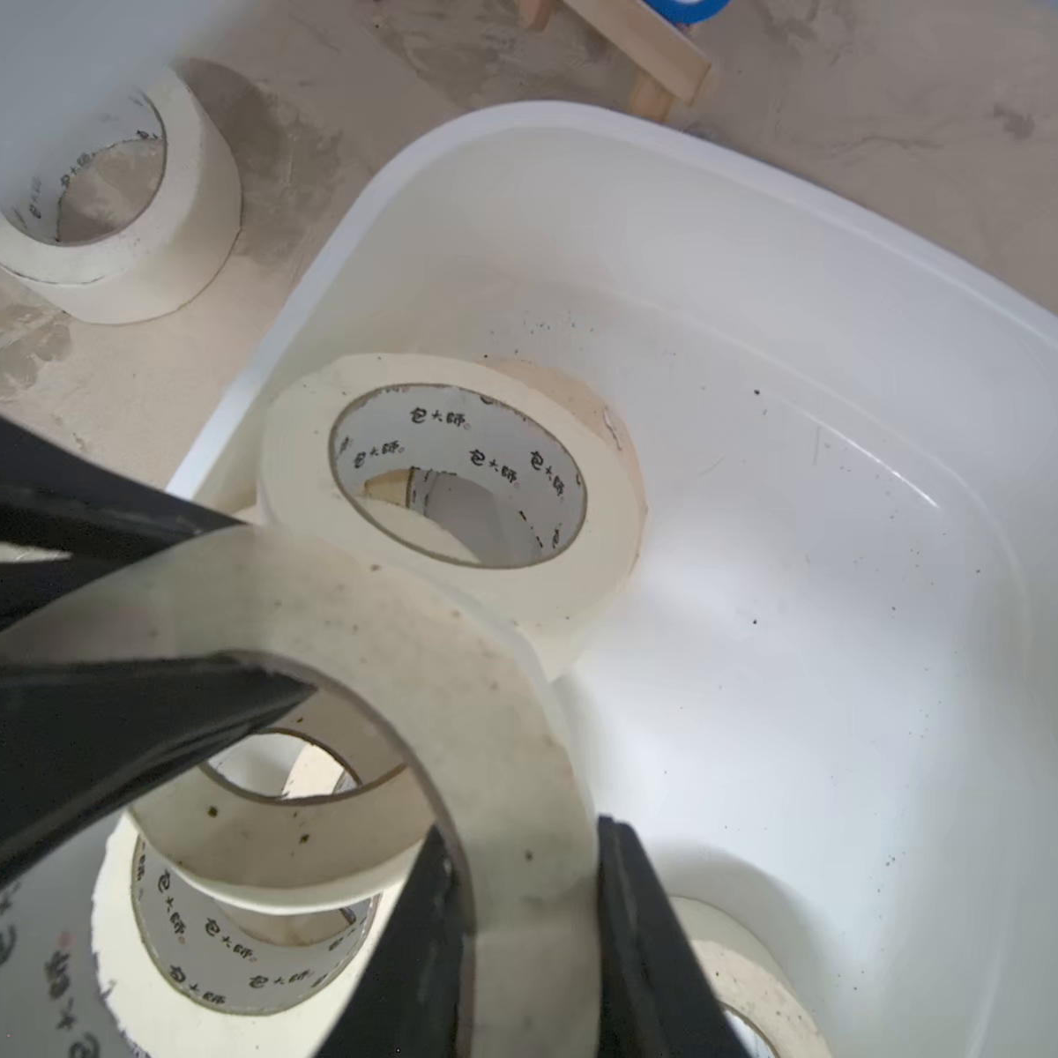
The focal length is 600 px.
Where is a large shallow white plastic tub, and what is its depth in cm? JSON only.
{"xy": [915, 689], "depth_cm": 27.1}
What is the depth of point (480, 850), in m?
0.074
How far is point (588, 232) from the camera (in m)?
0.263
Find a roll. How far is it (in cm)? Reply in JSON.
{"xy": [375, 416], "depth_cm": 20.2}
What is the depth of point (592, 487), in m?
0.202
